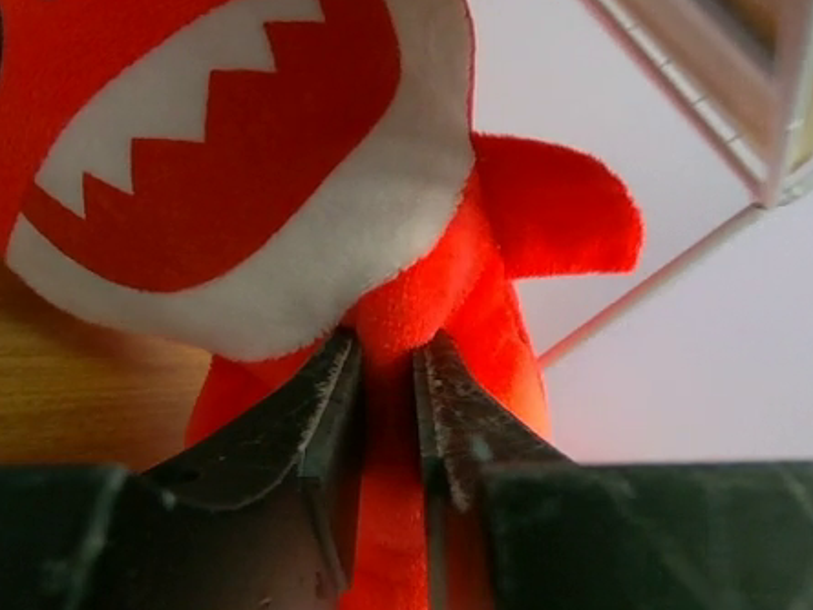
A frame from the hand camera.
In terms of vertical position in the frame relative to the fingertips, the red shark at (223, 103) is further up.
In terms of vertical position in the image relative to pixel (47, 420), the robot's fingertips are further up.
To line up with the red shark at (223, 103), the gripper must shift left.
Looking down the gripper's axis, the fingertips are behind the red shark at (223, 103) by 15 mm.
